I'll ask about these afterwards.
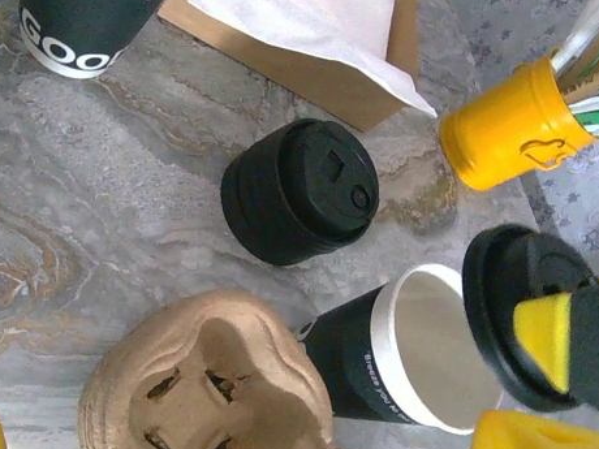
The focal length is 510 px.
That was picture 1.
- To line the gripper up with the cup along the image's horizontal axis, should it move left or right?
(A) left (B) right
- B
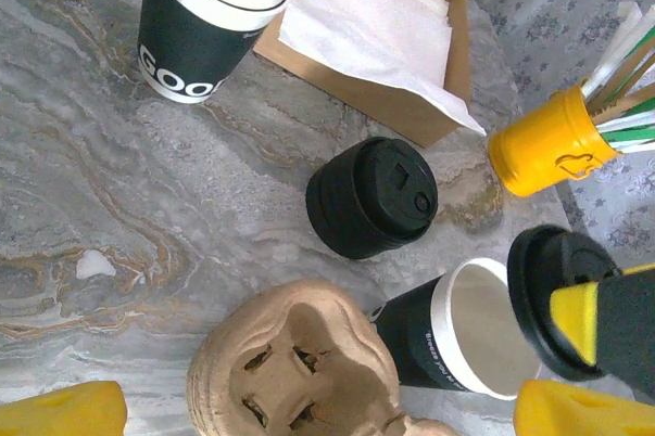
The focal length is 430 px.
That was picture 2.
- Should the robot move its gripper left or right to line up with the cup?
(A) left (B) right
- B
